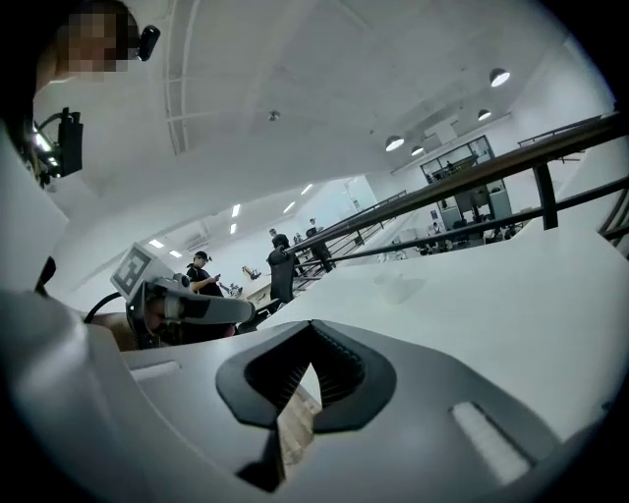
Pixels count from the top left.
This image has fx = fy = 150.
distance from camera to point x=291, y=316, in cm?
63.4 cm

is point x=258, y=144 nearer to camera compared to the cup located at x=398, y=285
no

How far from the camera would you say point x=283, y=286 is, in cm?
148.2 cm

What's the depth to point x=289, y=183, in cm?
300.5 cm

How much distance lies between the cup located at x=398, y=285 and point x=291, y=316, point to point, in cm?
47.3 cm

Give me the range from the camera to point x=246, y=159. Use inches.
96.3 in

